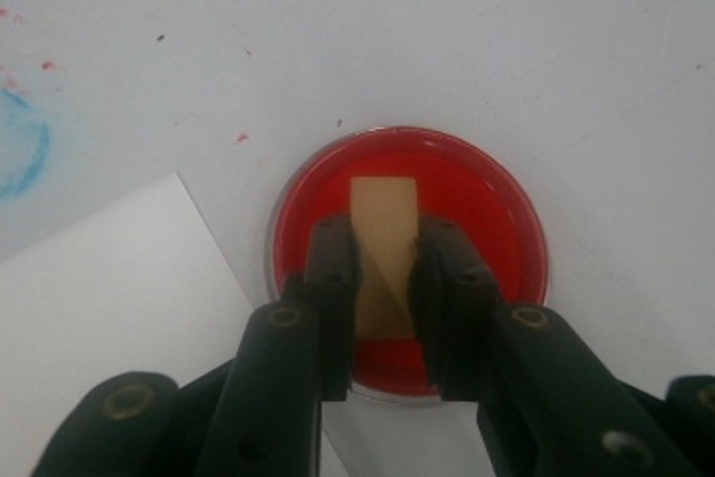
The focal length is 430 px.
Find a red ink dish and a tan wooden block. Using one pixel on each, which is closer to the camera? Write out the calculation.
Red ink dish: at (489, 235), depth ~ 12.4 cm
Tan wooden block: at (384, 255), depth ~ 9.5 cm
Depths: 9.5 < 12.4
Closer: tan wooden block
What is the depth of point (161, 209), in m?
0.133
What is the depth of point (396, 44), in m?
0.157
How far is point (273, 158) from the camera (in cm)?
14.1
